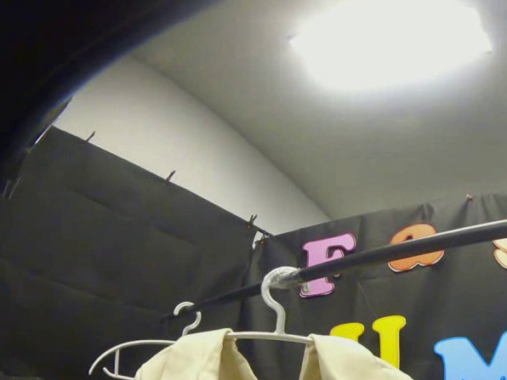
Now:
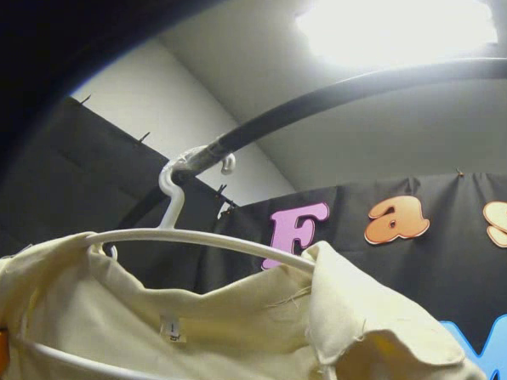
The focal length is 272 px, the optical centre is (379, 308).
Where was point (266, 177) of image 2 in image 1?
[288, 196]
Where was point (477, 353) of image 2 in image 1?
[487, 363]
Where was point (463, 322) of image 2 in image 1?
[473, 337]
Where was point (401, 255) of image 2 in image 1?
[421, 281]
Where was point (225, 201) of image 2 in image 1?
[258, 231]
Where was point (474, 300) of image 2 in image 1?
[483, 318]
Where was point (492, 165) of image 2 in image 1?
[501, 177]
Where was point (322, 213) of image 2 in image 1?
[349, 244]
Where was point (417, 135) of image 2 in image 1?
[428, 147]
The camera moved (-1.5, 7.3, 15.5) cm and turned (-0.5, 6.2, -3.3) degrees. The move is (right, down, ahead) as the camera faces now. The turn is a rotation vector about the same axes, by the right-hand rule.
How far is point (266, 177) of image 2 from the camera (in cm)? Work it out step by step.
Match in image 1: (288, 196)
Lens distortion: too large to triangulate
Depth by eye ≈ 230.6 cm
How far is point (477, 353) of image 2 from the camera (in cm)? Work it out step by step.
Match in image 1: (487, 363)
Lens distortion: too large to triangulate
Depth by eye ≈ 66.8 cm
